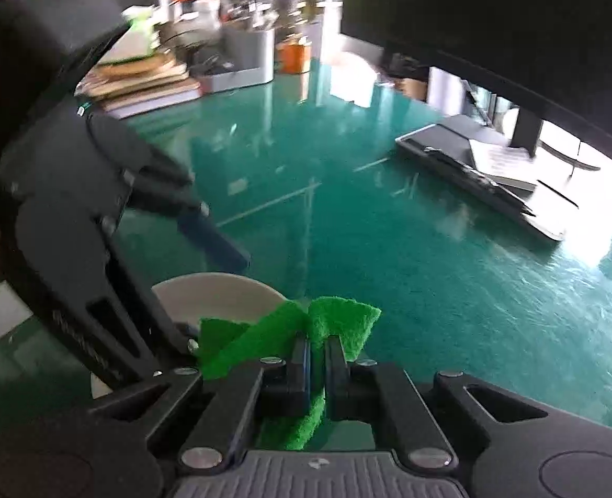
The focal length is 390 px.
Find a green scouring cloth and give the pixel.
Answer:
[341,317]

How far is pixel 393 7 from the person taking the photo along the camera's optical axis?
39.7 cm

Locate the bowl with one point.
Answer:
(215,296)

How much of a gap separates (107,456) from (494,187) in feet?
1.37

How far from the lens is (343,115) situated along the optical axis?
1.717 ft

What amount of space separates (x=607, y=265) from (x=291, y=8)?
0.68 m

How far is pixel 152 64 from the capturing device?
1.618 ft

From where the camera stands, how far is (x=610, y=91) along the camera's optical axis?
264mm

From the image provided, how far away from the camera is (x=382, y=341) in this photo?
0.861ft

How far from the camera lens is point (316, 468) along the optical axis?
0.175 ft

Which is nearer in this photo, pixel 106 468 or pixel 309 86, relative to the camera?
pixel 106 468

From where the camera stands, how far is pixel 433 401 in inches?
3.28

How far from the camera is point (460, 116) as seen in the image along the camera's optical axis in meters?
0.52

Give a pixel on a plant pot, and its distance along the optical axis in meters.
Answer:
(294, 55), 0.636 meters

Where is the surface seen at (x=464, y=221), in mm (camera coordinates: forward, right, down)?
(371, 159, -28)

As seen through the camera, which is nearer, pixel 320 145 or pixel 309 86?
pixel 320 145

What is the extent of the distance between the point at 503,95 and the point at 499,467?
1.338 ft

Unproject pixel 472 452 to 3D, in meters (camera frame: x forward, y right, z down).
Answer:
(0.062, 0.031, 0.038)

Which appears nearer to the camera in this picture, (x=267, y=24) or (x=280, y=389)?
(x=280, y=389)

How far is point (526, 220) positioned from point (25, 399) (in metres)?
0.46
